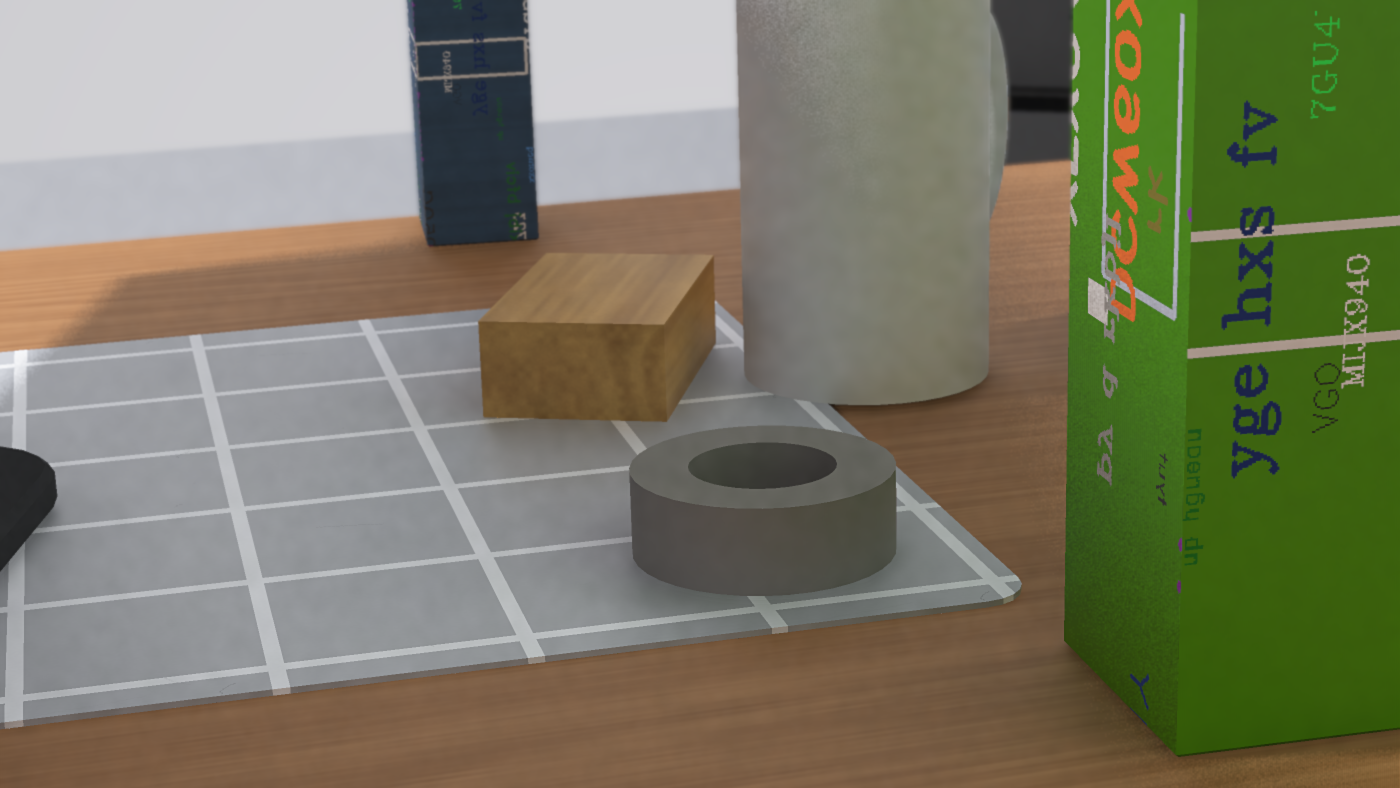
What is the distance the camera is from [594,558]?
0.536 meters

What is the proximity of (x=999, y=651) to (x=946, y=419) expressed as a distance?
0.504ft

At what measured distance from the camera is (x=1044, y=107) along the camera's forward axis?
2676 mm

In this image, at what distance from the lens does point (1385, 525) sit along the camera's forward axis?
16.95 inches

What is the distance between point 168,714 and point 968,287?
0.261 m

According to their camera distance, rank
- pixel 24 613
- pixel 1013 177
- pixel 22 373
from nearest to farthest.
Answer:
pixel 24 613
pixel 22 373
pixel 1013 177

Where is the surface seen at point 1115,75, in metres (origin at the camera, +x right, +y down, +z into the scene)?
(0.072, -0.056, 0.434)

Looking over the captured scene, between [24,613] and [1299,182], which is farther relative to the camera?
[24,613]

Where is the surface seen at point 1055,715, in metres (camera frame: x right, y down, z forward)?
(0.065, 0.059, 0.454)

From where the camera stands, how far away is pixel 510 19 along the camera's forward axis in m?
0.817

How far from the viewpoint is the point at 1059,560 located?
0.531 m

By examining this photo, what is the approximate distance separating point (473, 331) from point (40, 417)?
13.1 centimetres

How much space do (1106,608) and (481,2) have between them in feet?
1.370

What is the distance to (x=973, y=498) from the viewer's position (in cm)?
57.1

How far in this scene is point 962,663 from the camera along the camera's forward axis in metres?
0.478

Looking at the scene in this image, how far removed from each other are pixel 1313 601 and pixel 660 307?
0.806ft

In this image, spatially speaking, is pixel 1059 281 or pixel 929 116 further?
pixel 1059 281

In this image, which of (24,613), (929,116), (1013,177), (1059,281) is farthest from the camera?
(1013,177)

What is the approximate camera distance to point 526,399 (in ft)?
2.085

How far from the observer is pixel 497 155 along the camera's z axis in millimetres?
829

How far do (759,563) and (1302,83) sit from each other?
0.160 metres

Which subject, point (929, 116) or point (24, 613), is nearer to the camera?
point (24, 613)

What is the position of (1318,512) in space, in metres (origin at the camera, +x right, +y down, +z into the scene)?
(0.106, 0.020, 0.427)
